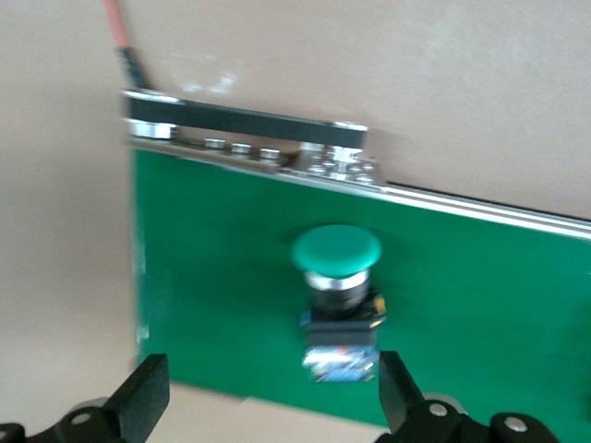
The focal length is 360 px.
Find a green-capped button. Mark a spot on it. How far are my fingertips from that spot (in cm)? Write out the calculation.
Where the fingertips would meet: at (275, 360), depth: about 16.4 cm
Green-capped button: at (335, 251), depth: about 17.8 cm
Forward = object depth - fingertip depth = 17.8 - 16.4 = 1.4 cm
Right of the fingertips: about 2.9 cm
Down from the fingertips: about -4.9 cm
Straight-line distance = sqrt(forward^2 + right^2 + down^2) = sqrt(1.4^2 + 2.9^2 + (-4.9)^2) = 5.9 cm
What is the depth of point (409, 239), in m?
0.18
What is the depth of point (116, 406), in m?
0.11
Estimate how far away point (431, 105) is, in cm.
22.0
